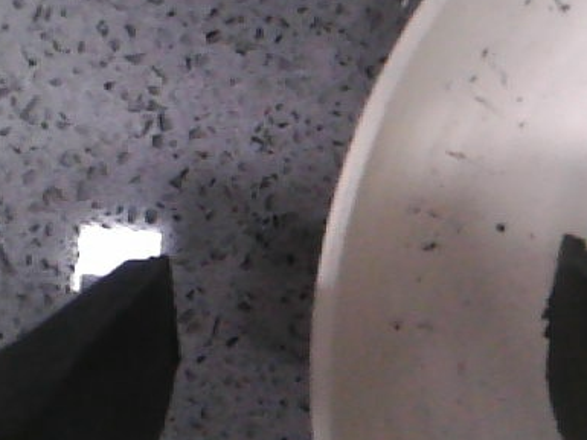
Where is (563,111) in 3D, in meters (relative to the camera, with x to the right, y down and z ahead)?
(0.050, -0.020, 0.134)

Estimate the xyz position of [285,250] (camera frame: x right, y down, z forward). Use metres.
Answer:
(-0.001, 0.006, 0.140)

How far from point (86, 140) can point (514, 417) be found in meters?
0.093

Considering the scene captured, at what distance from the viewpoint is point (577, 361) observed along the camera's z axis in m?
0.106

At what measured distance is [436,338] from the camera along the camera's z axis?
0.136 meters

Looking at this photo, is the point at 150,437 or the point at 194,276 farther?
the point at 194,276

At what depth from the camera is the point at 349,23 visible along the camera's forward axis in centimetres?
13.5

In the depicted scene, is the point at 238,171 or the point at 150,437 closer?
the point at 150,437

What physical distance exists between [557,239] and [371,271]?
0.037m

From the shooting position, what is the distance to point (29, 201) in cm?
14.3

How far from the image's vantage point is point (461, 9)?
0.114 m

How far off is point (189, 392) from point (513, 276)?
6.3 cm

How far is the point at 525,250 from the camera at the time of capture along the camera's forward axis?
0.449 ft

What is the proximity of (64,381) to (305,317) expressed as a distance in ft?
0.211

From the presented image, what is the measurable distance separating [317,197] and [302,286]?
0.017 meters

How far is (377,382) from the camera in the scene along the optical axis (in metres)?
0.131

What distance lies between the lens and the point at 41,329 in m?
0.093

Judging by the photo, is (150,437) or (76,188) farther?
(76,188)

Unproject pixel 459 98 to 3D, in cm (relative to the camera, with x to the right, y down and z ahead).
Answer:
(2.9, -2.1, 12.9)

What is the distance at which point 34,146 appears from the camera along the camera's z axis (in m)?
0.142

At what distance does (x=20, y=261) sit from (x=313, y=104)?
2.39 inches
